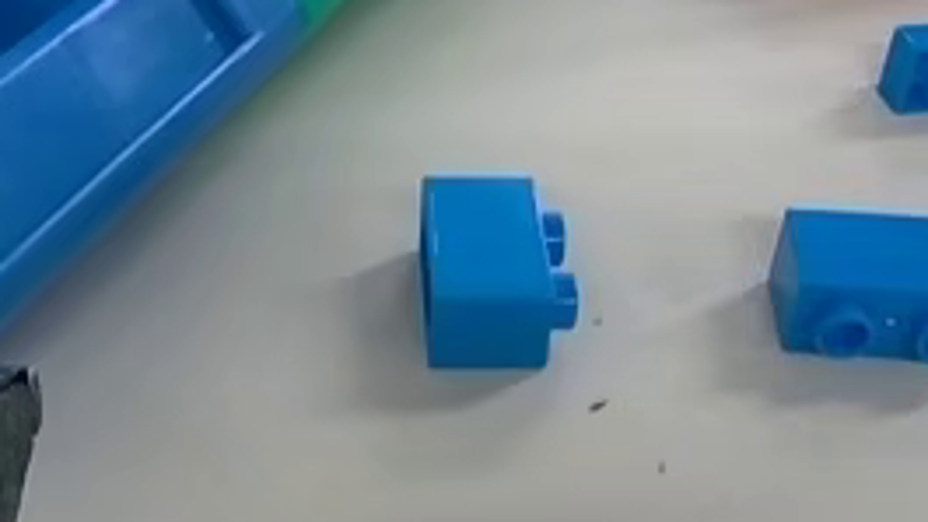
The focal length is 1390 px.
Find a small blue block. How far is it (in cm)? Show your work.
Location: (495, 289)
Edges: (421, 271), (562, 271)
Span in pixels = 562 − 421 = 141 px
True span ≈ 2.1 cm
Depth = focal length × true span ÷ span in pixels = 1390 × 2.1 ÷ 141 = 20.7 cm
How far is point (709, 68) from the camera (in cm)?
28.5
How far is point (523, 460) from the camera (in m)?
0.20
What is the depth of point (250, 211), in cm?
24.5
